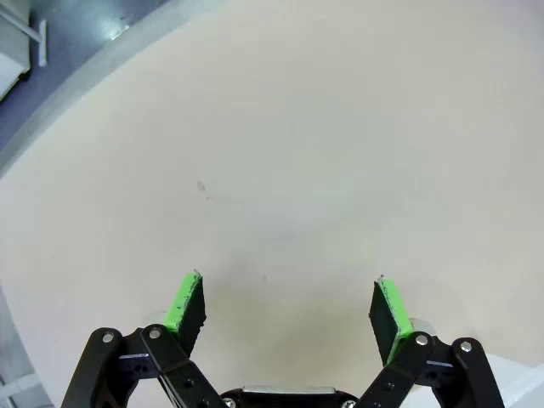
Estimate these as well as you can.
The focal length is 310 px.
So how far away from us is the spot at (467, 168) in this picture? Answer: ~0.223 metres
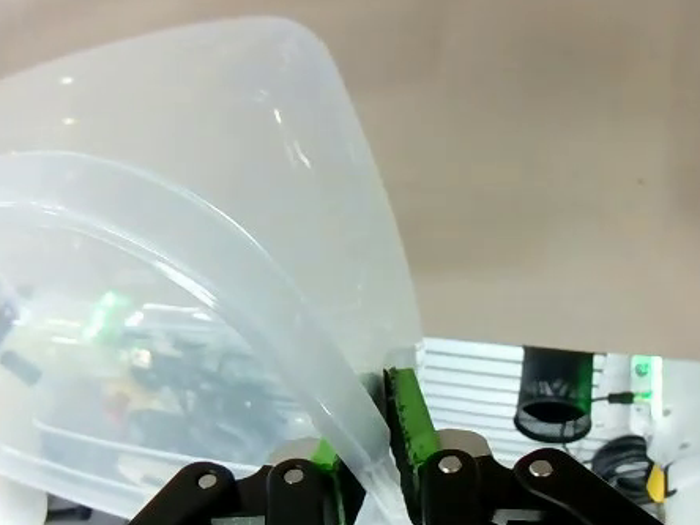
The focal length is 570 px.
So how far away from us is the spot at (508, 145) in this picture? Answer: ~0.295 metres
